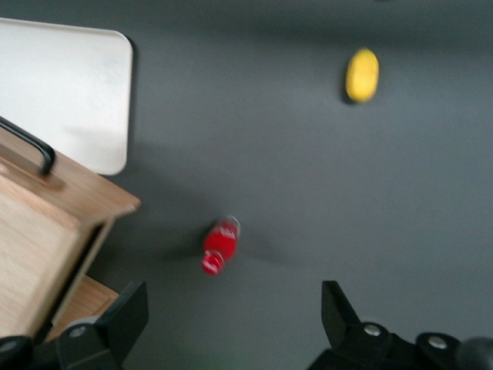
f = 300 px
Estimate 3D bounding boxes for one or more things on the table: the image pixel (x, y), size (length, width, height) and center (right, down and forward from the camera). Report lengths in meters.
1. red bottle: [219, 245]; [0.047, 0.045, 0.185]; [-0.038, 0.090, 0.514] m

